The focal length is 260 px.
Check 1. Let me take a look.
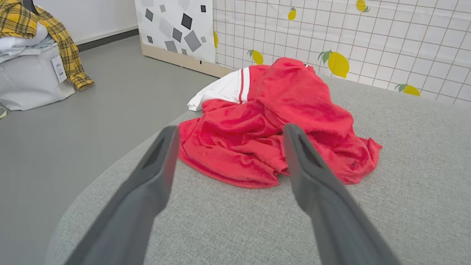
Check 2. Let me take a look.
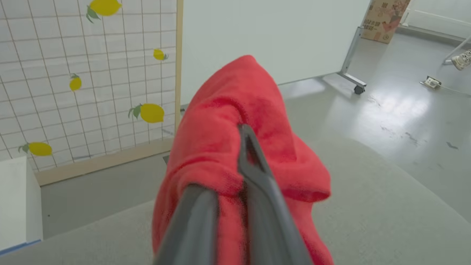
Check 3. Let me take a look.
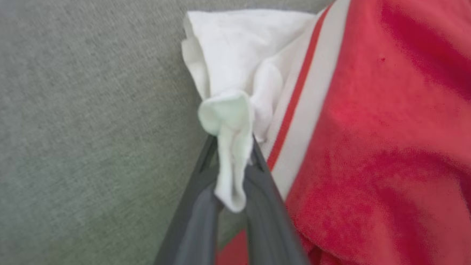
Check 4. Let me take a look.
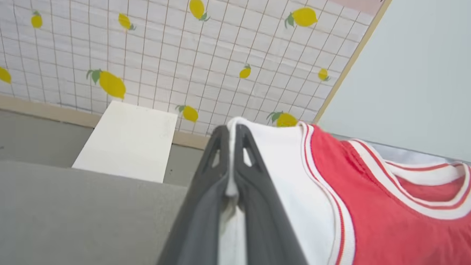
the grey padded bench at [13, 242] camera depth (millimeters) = 283
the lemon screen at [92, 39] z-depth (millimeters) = 693
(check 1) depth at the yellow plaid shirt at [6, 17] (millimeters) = 829
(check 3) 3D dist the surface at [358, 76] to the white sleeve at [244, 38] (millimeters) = 52
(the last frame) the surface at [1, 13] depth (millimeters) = 625
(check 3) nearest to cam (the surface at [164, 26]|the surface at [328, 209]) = surface at [328, 209]
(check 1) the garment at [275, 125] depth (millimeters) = 300
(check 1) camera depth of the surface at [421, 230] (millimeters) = 241
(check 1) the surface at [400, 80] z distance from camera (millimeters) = 912
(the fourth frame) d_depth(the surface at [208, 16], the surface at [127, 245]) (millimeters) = 357
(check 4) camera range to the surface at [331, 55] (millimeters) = 778
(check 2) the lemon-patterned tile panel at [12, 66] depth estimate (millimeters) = 568
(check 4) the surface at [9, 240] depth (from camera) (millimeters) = 283
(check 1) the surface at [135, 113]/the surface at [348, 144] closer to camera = surface at [348, 144]
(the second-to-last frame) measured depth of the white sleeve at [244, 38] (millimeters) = 119
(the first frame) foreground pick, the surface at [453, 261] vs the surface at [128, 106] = surface at [453, 261]
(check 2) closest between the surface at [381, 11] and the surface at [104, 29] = surface at [104, 29]
